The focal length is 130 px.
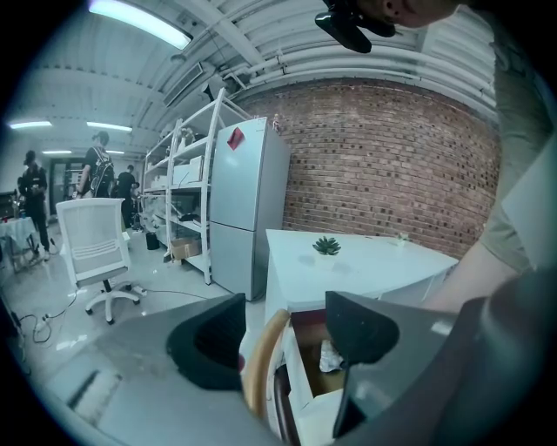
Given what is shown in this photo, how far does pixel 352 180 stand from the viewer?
109.0 cm

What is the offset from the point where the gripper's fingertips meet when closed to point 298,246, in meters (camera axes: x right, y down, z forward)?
(0.056, 0.031, 0.399)

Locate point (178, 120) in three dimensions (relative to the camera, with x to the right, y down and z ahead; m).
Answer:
(-1.404, -1.433, 1.225)

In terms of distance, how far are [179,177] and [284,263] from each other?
1698 mm

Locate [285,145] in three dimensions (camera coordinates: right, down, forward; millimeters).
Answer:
(37, -742, 1112)

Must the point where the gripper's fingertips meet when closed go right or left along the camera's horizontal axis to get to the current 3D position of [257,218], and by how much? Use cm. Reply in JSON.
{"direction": "left", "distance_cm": 18.4}

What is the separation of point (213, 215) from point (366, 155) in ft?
4.843

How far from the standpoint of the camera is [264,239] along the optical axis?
1.058m

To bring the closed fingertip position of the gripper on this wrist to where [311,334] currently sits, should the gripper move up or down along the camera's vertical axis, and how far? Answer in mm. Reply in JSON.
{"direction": "down", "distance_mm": 300}

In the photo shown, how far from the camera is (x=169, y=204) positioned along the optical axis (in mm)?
1412

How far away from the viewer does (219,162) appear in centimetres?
96.0

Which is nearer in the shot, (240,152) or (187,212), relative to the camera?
(240,152)

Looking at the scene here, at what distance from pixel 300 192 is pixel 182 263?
1.699m

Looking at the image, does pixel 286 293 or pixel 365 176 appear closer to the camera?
pixel 286 293

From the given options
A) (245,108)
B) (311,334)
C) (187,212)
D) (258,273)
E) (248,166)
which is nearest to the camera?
(311,334)

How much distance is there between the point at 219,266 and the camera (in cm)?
110.8

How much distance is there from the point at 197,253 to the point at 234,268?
27.89 inches

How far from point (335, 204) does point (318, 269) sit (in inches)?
39.23

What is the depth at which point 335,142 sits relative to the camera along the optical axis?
3.604ft

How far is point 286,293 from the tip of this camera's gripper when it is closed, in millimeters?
145

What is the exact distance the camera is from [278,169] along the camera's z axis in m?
1.087

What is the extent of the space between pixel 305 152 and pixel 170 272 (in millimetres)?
1997

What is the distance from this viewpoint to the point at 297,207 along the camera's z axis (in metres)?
1.352

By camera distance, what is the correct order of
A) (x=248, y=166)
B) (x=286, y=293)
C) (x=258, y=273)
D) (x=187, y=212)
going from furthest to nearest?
1. (x=187, y=212)
2. (x=258, y=273)
3. (x=248, y=166)
4. (x=286, y=293)

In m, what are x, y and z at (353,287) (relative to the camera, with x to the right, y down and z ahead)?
(0.163, 0.141, 0.260)

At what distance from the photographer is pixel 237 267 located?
3.325ft
